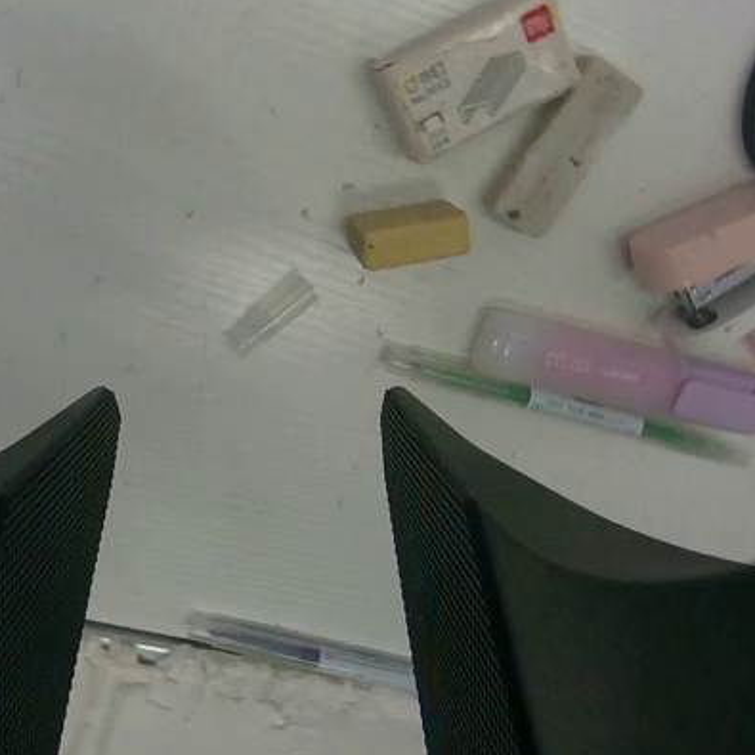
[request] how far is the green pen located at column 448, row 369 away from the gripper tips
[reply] Close to 13.2 centimetres.
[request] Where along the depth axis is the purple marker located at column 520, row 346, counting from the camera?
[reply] That's 25.1 centimetres.
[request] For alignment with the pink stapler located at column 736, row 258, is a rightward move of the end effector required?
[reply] yes
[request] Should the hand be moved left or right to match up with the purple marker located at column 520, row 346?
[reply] Should be right.
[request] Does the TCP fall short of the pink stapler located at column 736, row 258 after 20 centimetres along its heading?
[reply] no
